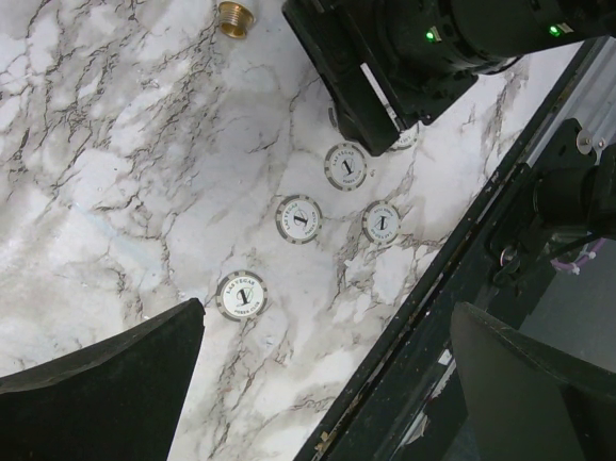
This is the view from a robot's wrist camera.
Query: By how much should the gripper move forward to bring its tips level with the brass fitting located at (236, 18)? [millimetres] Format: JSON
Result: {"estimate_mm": 230}
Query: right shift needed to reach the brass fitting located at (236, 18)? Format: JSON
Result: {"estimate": false}
